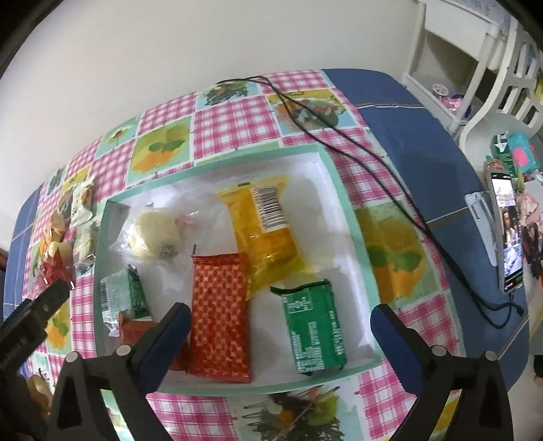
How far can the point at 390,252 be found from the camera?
20.1 cm

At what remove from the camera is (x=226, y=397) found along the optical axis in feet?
0.497

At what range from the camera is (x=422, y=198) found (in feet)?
0.739

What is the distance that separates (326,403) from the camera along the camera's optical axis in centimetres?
13.9

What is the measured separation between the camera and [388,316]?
3.17 inches

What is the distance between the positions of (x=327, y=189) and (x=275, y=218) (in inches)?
3.57

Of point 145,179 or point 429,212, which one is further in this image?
point 145,179

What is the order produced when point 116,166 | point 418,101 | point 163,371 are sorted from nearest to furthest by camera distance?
point 163,371 < point 116,166 < point 418,101

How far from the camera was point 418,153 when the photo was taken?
0.260 metres

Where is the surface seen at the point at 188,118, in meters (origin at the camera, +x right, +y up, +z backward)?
(-0.143, 0.179, -0.328)

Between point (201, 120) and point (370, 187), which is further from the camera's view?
point (201, 120)

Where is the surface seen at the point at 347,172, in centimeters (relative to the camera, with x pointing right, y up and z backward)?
(9.2, 6.0, -24.9)

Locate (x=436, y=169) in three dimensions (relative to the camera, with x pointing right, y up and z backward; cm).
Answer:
(24.1, 8.2, -24.6)

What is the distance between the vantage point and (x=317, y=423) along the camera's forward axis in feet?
0.422

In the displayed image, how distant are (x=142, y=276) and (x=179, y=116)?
0.282m

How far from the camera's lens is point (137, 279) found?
0.200 metres

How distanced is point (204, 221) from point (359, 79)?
418 mm

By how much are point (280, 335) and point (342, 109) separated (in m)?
0.328

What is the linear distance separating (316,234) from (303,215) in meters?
0.025

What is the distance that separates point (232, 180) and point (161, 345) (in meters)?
0.209

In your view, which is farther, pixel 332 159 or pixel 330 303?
pixel 332 159

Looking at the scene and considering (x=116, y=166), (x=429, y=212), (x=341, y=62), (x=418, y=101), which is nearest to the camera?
(x=429, y=212)

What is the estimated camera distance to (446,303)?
0.165 metres
